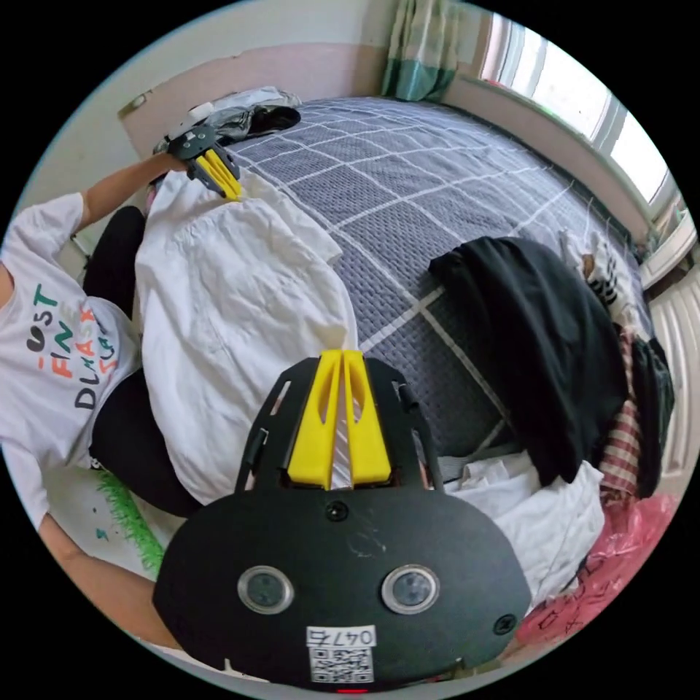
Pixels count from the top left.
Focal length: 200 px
### Point (x=200, y=288) or point (x=531, y=389), farther from camera?
Comparing how far point (x=200, y=288) and point (x=531, y=389) are from the camera, the farther is point (x=200, y=288).

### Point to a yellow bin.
I don't see the yellow bin anywhere in the frame.

### How far is point (x=262, y=295) located from point (x=456, y=181)?
Between point (x=262, y=295) and point (x=456, y=181), the distance is 51.3 centimeters.

